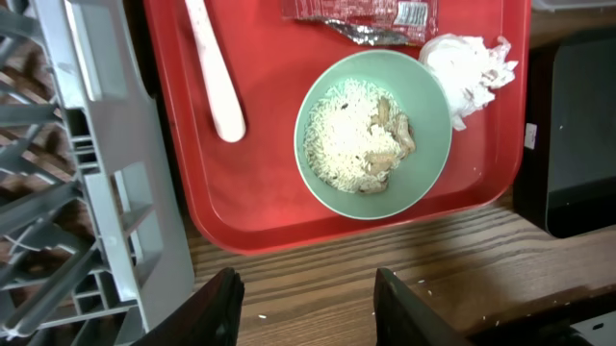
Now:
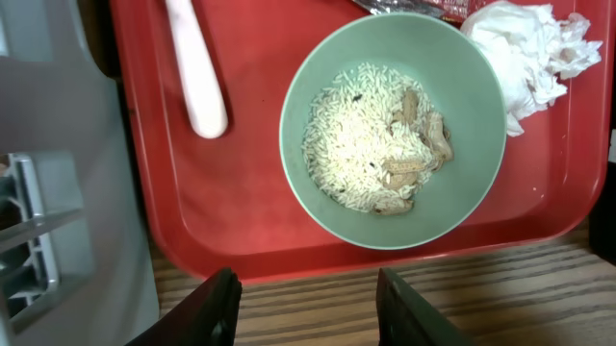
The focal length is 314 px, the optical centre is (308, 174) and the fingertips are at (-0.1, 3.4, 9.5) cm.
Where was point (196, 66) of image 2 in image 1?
[220, 86]
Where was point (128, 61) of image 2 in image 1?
[167, 84]
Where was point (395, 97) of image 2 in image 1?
[372, 104]
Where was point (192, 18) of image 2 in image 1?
[216, 47]
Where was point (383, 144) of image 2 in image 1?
[365, 141]
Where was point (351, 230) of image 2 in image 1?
[343, 206]
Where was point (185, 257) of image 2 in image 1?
[216, 235]
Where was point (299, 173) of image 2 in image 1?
[304, 165]
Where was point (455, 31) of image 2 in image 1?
[416, 62]
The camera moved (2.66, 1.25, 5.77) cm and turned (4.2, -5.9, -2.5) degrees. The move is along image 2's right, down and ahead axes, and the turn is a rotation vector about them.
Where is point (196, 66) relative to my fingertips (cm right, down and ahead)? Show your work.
Same point in image 1: (220, 86)
Lens distortion: small
Without the rotation = (220, 86) rotated by (-4.2, 5.9, 2.5) degrees = (258, 109)
Parallax in x = 258 − 196 = 62 px
Pixels from centre = 258 − 308 = -50 px
Depth = (focal length × move right − pixels from centre × move ahead) / parallax = (314 × 2.66 − (-50) × 5.77) / 62 = (835.24 − (-288.5)) / 62 = 1123.74 / 62 = 18.1 cm
Right of the camera = (x − centre x) × depth / focal length = (196 − 308) × 18.1 / 314 = -6.5 cm
Down from the camera = (y − centre y) × depth / focal length = (66 − 174) × 18.1 / 314 = -6.2 cm
Offset = (right, down, depth) − fingertips = (-6.5, -6.2, 18.1) − (-0.1, 3.4, 9.5) = (-6.4, -9.6, 8.6) cm
If I closed now, would that point be between the fingertips? no
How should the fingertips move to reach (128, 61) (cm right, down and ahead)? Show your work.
Same point in image 1: (167, 84)
Lens distortion: small
Without the rotation = (167, 84) rotated by (-4.2, 5.9, 2.5) degrees = (210, 106)
Parallax in x = 210 − 128 = 82 px
Pixels from centre = 210 − 308 = -98 px
Depth = (focal length × move right − pixels from centre × move ahead) / parallax = (314 × 2.66 − (-98) × 5.77) / 82 = (835.24 − (-565.46)) / 82 = 1400.7 / 82 = 17.1 cm
Right of the camera ≈ -9.9 cm
Down from the camera ≈ -6.3 cm
Offset = (right, down, depth) − fingertips = (-9.9, -6.3, 17.1) − (-0.1, 3.4, 9.5) = (-9.8, -9.7, 7.6) cm
If I closed now, would that point be between the fingertips? no
